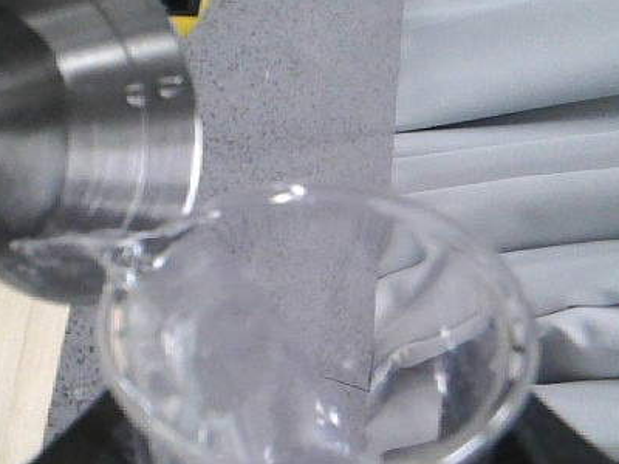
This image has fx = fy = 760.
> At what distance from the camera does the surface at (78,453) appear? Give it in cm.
8.6
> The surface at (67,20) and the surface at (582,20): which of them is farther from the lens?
surface at (582,20)
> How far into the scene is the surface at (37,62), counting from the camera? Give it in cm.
11.2
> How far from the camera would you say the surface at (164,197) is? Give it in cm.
11.5
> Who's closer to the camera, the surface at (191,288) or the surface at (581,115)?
surface at (191,288)
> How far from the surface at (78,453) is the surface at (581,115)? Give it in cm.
54.4
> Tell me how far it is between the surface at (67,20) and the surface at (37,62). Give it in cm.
0.8
